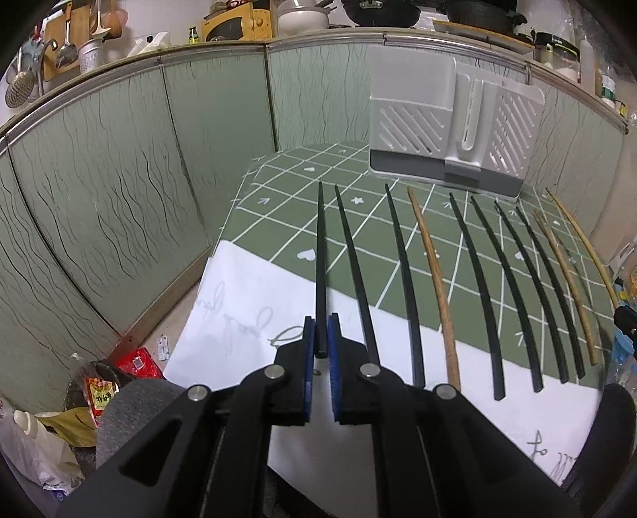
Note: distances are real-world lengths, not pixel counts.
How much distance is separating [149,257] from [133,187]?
214 millimetres

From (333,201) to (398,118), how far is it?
137 millimetres

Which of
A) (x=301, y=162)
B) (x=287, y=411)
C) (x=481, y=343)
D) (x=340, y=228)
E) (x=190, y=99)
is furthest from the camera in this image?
(x=190, y=99)

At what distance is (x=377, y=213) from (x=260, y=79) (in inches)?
33.56

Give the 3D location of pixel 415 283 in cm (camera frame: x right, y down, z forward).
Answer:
(7.6, 1.4, 18.1)

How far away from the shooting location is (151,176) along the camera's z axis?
0.520 meters

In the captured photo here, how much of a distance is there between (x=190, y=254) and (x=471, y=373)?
82.4cm

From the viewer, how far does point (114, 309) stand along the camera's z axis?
1.665 feet

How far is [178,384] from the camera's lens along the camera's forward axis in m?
0.168

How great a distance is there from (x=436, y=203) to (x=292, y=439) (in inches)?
10.90

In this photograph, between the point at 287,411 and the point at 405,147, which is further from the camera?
the point at 405,147

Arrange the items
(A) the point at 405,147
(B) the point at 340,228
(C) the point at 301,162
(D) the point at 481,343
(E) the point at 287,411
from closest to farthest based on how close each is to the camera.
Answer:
(E) the point at 287,411, (D) the point at 481,343, (B) the point at 340,228, (A) the point at 405,147, (C) the point at 301,162

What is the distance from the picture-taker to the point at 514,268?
183 millimetres

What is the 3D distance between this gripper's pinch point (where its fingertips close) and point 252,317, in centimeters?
5.8

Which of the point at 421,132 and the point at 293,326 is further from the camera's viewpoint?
the point at 421,132

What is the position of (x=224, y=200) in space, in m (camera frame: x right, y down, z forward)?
(-0.340, -0.233, 0.815)

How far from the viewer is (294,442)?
109mm

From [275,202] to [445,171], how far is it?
226 millimetres

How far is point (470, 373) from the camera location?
0.409 feet

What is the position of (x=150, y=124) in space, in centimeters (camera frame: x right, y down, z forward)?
(-44.2, -37.0, 44.8)

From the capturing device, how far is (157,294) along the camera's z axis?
0.650 m

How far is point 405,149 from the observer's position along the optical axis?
0.277 metres

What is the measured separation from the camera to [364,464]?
0.096 metres

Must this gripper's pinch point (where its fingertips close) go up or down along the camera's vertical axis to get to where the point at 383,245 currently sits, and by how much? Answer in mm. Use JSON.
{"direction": "up", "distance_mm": 53}

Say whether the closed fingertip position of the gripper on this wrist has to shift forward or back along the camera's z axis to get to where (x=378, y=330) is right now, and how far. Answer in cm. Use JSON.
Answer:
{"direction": "forward", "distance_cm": 2.4}

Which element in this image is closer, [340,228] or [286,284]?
[286,284]

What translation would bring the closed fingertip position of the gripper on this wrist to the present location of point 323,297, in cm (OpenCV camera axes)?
(0.3, -1.1, 4.5)
